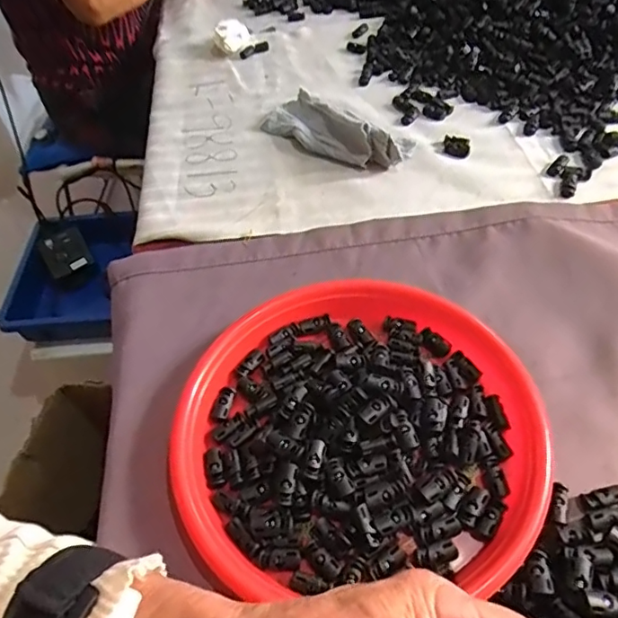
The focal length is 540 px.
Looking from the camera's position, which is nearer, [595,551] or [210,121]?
[595,551]

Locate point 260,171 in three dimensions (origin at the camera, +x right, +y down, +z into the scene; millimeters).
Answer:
(-55, -156, 611)

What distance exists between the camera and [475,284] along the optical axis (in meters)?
0.481

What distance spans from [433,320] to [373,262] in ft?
0.298

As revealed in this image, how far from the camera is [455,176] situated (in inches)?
22.67

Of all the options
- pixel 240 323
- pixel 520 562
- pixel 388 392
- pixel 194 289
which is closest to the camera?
pixel 520 562

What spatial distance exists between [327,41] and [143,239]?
16.69 inches

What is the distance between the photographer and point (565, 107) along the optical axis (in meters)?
0.622

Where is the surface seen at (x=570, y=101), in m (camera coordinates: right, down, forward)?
(0.303, -0.240, 0.626)

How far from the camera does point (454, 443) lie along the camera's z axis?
37.6 cm

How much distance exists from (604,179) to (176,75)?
55.9 cm

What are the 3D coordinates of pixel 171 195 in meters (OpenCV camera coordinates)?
(-0.152, -0.125, 0.595)

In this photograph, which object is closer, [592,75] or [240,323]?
[240,323]

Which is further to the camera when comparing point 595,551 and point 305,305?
point 305,305

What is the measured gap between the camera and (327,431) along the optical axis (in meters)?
0.384

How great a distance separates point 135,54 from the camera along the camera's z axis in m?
0.970

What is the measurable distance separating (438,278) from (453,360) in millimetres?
92

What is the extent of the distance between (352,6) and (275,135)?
32.0 centimetres

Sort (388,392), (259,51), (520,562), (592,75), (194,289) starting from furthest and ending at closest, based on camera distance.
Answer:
(259,51) → (592,75) → (194,289) → (388,392) → (520,562)

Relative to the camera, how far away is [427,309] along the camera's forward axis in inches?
17.62

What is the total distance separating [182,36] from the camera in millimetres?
839

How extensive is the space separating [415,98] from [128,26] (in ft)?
1.750

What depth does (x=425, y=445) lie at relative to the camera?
1.250 feet
